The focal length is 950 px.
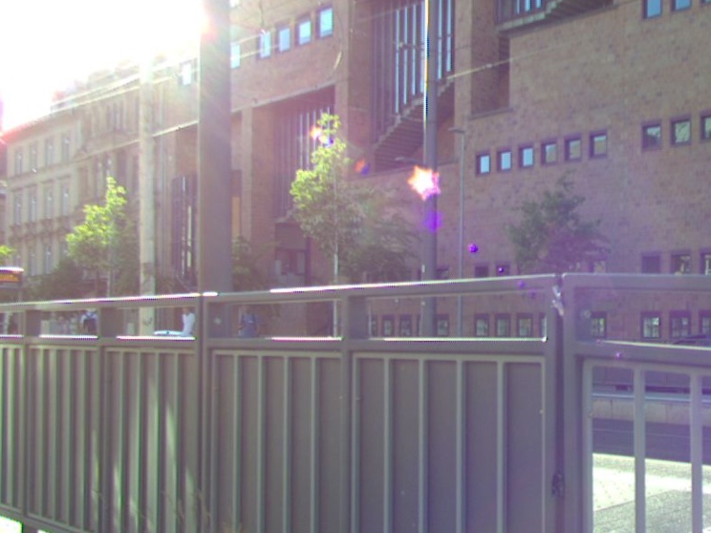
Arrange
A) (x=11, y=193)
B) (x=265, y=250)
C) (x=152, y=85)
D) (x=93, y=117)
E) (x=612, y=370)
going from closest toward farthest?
(x=152, y=85) < (x=612, y=370) < (x=265, y=250) < (x=93, y=117) < (x=11, y=193)

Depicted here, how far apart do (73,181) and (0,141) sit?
62569 millimetres

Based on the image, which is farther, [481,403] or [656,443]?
[481,403]

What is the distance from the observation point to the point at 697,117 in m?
30.0

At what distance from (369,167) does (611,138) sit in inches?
624

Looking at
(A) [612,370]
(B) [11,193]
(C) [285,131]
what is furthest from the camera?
(B) [11,193]

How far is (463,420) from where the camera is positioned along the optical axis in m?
15.2

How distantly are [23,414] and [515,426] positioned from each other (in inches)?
407

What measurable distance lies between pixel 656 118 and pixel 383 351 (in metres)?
31.1

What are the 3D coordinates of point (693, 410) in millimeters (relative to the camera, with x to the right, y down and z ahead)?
(4677, 1940, 12607)

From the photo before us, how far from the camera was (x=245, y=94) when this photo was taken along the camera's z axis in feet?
11.4

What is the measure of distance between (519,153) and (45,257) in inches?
1866

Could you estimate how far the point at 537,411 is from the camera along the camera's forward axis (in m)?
15.0

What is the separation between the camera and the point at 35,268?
2991 inches

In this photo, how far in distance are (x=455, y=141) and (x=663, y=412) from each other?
90.1 feet

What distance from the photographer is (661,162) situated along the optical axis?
3102 centimetres

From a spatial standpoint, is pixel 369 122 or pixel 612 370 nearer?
pixel 612 370

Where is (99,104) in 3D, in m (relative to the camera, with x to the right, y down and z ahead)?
(-15.75, -9.97, 66.71)

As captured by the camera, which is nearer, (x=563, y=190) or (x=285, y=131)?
(x=563, y=190)

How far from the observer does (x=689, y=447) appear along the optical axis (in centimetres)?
1067

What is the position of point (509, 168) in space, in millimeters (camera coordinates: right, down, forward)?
(6570, -4047, 40329)

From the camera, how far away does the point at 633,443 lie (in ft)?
36.8

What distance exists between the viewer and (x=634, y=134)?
105 ft
